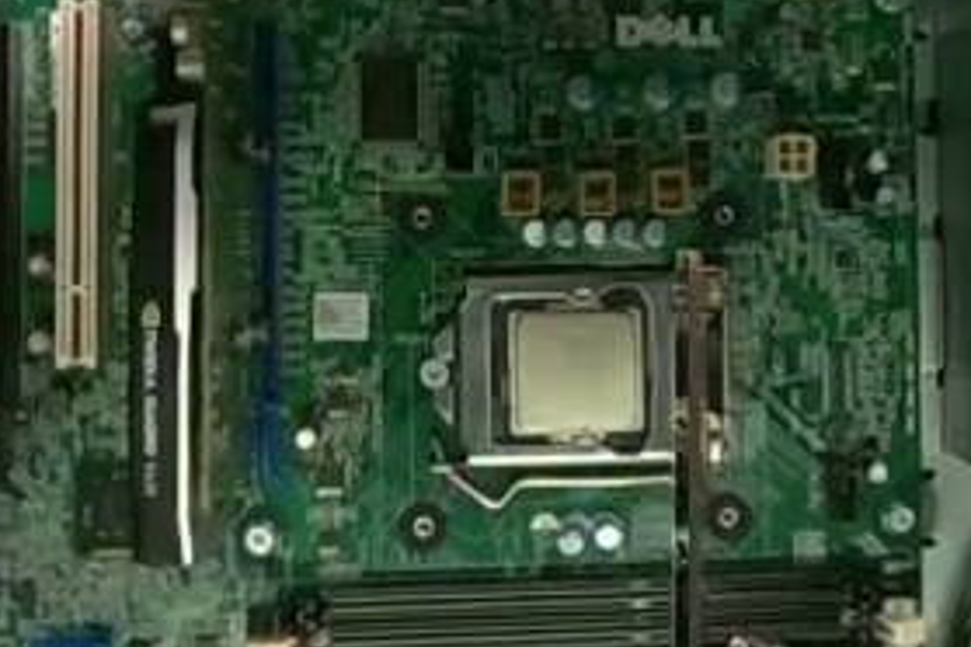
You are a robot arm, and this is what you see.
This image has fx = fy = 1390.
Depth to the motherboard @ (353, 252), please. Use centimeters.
33.8 cm or so.
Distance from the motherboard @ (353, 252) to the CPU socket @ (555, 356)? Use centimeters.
approx 5.5 cm
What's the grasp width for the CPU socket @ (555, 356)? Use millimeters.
I'd estimate 56 mm.
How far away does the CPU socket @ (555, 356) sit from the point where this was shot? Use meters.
Looks like 0.336 m.
